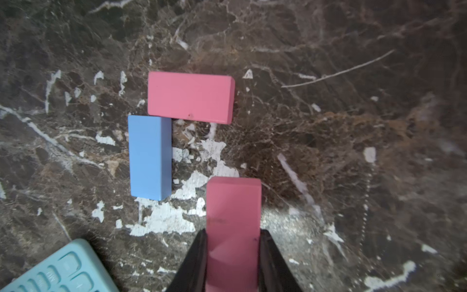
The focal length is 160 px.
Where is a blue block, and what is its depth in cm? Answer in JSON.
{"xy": [149, 130], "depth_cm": 12.0}
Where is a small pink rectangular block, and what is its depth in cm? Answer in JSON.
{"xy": [187, 96], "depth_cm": 11.1}
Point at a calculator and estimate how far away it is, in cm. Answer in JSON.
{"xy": [72, 271], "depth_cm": 15.7}
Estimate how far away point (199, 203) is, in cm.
13.7
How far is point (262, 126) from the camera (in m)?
0.119
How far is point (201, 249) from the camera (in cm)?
7.8
